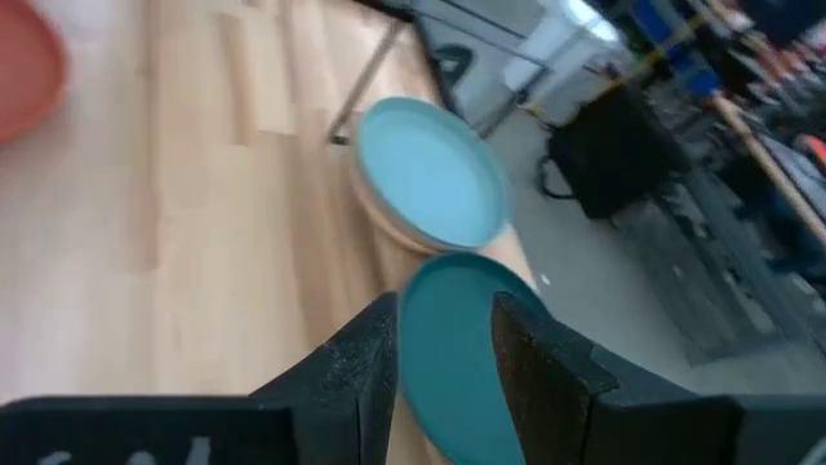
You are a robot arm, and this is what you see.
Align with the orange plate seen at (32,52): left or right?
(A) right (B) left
B
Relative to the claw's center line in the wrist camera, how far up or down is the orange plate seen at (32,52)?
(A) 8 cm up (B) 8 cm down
A
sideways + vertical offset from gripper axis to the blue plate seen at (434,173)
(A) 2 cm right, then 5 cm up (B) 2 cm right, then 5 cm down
B
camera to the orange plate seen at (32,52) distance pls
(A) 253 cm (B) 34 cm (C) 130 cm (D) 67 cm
B
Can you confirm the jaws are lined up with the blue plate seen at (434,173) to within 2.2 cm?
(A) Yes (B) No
B
